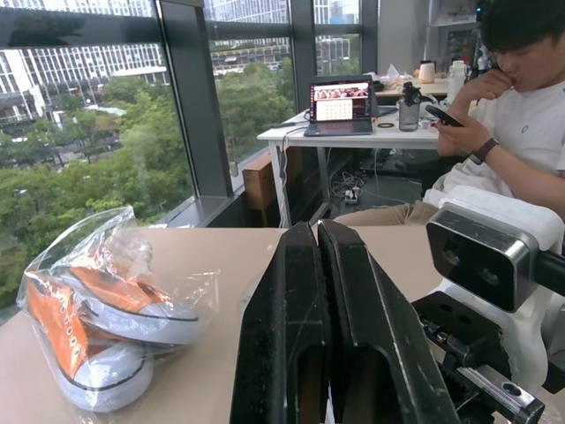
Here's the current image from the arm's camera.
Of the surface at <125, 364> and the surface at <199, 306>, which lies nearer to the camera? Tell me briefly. The surface at <125, 364> is closest.
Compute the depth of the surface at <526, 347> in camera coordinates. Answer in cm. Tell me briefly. Close to 16.0 cm.
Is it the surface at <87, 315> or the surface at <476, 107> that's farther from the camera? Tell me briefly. That would be the surface at <476, 107>.
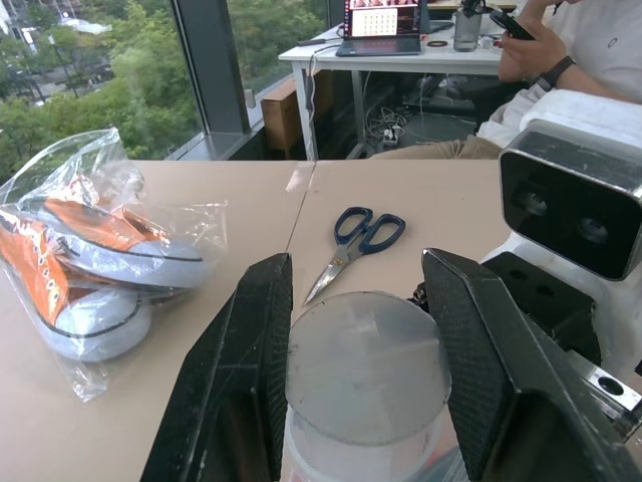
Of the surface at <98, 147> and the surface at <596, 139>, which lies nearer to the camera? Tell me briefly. The surface at <596, 139> is closest.
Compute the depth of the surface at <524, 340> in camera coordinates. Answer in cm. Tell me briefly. Close to 6.4 cm.
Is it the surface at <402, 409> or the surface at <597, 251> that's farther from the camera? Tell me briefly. That would be the surface at <597, 251>.
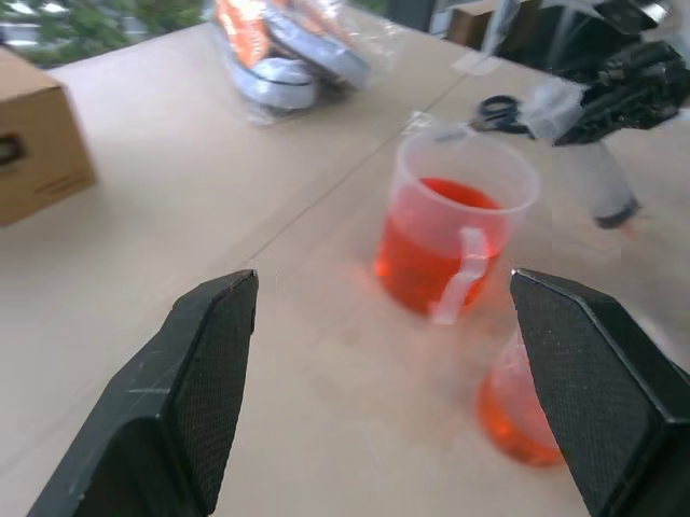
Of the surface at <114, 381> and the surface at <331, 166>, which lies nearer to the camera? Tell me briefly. The surface at <114, 381> is closest.
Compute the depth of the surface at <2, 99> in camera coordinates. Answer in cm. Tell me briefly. Close to 27.7 cm.
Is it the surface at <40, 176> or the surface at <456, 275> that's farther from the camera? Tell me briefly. That would be the surface at <40, 176>.
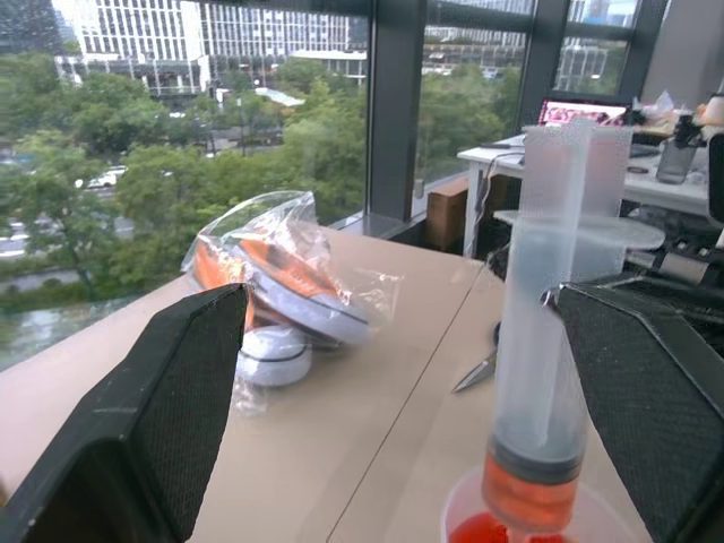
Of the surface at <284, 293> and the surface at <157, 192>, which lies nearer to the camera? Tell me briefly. The surface at <284, 293> is closest.
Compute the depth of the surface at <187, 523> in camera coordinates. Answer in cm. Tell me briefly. Close to 6.8 cm.
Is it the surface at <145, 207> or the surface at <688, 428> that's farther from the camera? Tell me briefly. That would be the surface at <145, 207>.
